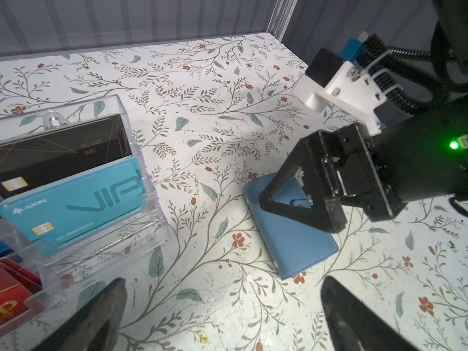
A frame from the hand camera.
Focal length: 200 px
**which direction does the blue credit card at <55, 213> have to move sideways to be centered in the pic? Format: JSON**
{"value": "right"}

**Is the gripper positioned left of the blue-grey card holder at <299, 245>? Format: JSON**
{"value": true}

